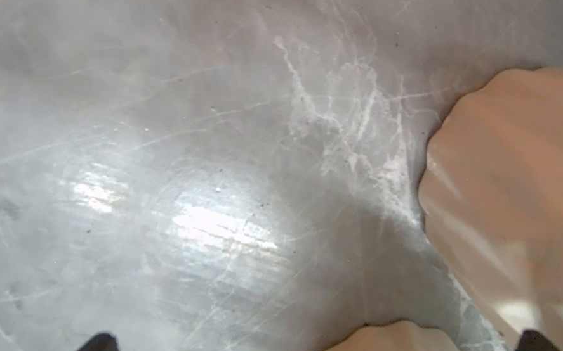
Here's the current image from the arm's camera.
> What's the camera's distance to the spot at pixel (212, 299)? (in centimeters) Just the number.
18.2
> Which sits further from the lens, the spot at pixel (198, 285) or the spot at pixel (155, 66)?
spot at pixel (198, 285)
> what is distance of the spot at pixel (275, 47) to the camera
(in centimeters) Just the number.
14.7
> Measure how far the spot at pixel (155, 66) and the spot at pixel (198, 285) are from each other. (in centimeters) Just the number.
8.2
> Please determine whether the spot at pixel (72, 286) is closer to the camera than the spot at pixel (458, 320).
yes
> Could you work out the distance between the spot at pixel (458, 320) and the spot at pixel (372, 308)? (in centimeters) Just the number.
4.5
